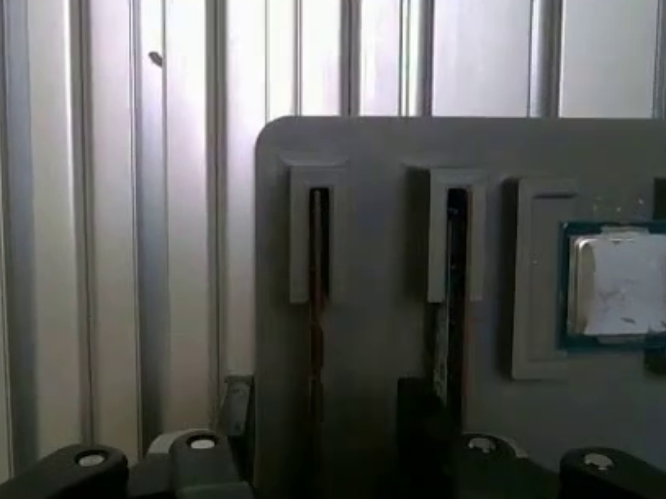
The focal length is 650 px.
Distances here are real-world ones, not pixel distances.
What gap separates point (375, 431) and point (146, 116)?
11.6cm

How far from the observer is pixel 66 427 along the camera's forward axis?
19.5 cm

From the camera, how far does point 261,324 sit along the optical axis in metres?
0.19

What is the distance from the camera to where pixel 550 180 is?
187mm

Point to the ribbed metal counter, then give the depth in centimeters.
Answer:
(4,148), 18.2 centimeters

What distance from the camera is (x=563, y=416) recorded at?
0.20m

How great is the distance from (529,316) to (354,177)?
0.210 feet

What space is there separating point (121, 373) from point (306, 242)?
7.5 cm

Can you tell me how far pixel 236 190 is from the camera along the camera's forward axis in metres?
0.19

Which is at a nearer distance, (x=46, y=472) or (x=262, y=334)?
(x=46, y=472)

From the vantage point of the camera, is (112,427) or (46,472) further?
(112,427)

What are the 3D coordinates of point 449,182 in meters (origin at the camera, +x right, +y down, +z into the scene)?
(0.030, -0.017, 0.169)

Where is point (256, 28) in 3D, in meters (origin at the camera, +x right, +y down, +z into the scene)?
(-0.023, -0.065, 0.186)

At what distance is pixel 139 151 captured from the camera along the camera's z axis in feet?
0.61

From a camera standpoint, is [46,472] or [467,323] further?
[467,323]

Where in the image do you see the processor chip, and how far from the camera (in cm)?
[625,283], 18.9 cm

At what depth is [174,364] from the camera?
0.20 metres

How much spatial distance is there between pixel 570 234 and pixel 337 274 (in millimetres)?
68

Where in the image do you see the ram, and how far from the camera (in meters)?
(316, 293), 0.170 meters

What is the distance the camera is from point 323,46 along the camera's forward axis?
7.44 inches

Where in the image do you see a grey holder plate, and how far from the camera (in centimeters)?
(378, 161), 18.7 centimeters
